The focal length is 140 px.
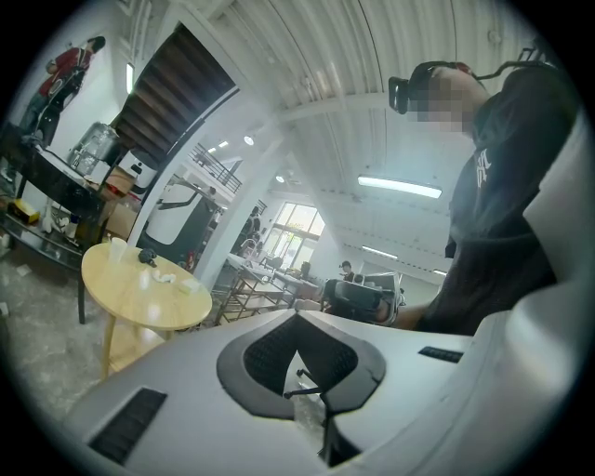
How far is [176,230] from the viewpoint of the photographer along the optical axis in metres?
1.382

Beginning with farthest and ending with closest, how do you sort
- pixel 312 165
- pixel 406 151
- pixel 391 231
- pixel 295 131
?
pixel 391 231
pixel 312 165
pixel 295 131
pixel 406 151

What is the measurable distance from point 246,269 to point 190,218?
98.7 centimetres

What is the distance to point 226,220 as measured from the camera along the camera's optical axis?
5.129 ft

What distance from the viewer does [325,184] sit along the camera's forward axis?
9.401 feet

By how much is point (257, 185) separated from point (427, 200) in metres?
2.731

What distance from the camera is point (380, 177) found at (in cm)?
169.8

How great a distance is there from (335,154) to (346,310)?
2.418 m

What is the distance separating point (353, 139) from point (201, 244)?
2.680 metres

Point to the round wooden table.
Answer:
(139, 302)

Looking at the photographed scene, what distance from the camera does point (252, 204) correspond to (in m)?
1.731

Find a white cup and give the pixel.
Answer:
(117, 252)

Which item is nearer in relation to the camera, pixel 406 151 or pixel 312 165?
pixel 406 151

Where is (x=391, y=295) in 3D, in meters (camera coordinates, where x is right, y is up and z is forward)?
(0.152, -0.088, 0.196)

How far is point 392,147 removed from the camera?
55.80 inches

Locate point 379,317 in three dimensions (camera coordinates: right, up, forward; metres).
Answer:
(0.131, -0.123, 0.190)

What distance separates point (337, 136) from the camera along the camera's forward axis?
1670 millimetres

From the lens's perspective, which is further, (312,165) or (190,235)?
(312,165)

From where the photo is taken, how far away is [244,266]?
4.831ft
